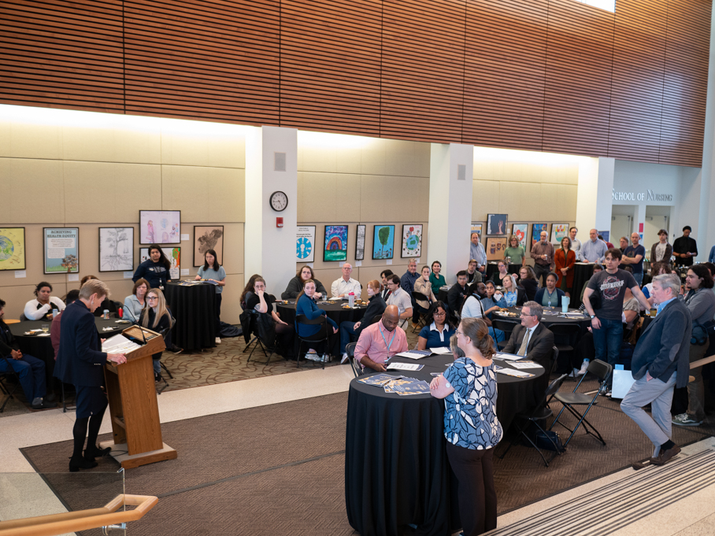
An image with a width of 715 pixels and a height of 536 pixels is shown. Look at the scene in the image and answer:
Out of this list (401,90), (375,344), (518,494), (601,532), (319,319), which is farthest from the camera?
(401,90)

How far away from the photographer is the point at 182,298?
9.42m

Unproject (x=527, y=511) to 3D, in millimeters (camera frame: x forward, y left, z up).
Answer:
(4562, -1321, -1891)

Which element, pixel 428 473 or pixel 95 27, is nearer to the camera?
pixel 428 473

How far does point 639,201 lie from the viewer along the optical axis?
1801 centimetres

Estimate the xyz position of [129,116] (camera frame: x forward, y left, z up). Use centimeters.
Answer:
(986, 376, 251)

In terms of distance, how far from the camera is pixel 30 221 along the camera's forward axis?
30.1 ft

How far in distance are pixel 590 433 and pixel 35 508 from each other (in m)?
5.28

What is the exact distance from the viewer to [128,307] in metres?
8.20

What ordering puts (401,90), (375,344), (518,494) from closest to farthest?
(518,494) → (375,344) → (401,90)

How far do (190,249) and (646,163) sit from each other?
14081mm

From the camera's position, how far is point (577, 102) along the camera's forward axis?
14884 millimetres

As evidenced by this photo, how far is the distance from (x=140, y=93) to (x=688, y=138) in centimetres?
1596

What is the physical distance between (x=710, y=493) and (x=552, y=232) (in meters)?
12.4

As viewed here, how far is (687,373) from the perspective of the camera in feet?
16.6

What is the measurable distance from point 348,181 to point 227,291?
3.44 metres

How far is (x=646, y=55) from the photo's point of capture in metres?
16.2

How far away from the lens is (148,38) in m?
9.21

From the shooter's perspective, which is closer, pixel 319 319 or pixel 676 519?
pixel 676 519

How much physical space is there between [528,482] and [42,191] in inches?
321

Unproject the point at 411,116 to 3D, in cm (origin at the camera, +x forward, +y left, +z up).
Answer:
(1213, -111, 310)

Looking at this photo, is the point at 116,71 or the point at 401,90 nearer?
the point at 116,71

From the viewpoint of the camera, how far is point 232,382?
7.96 meters
